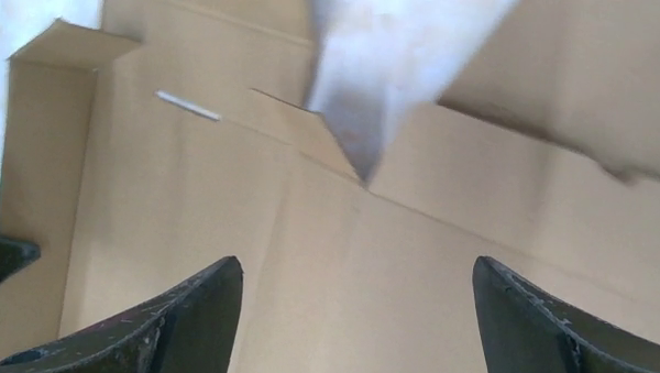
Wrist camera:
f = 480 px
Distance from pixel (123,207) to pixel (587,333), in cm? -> 36.1 centimeters
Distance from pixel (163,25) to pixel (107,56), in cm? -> 5.2 centimeters
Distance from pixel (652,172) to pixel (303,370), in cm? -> 24.2 centimeters
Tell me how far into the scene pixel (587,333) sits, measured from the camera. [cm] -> 8.2 centimeters
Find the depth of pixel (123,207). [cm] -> 37.9 centimeters
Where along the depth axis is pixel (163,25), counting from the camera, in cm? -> 34.4 centimeters
